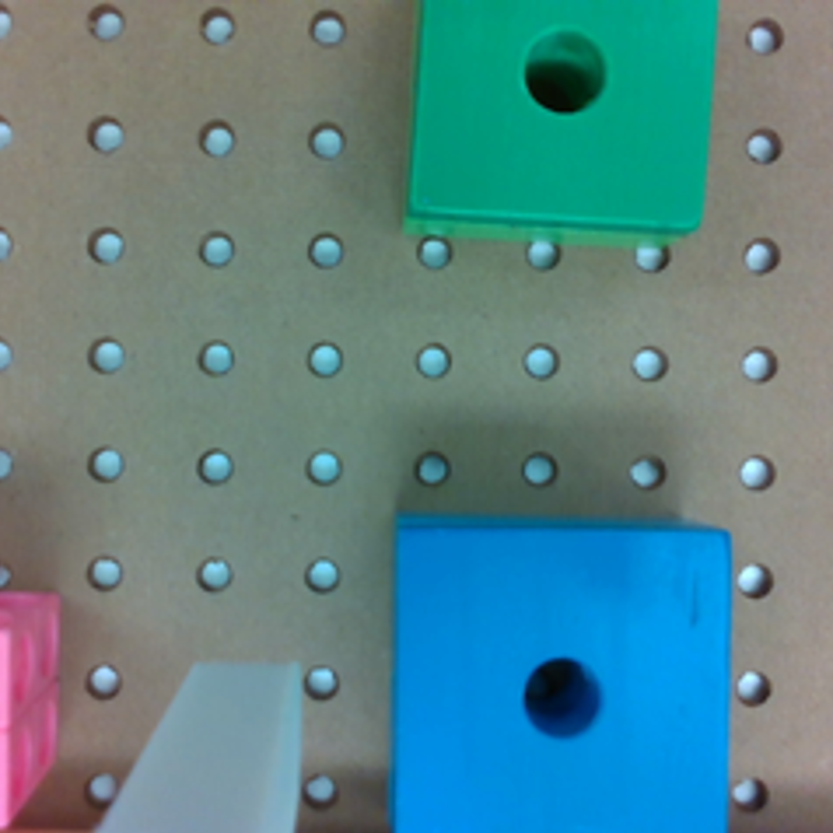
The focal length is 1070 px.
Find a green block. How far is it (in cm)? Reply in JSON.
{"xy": [561, 120], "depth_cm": 21.9}
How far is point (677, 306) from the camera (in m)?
0.251
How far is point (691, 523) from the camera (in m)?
0.252
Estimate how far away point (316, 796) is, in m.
0.252
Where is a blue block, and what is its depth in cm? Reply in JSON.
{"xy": [561, 680], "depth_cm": 24.9}
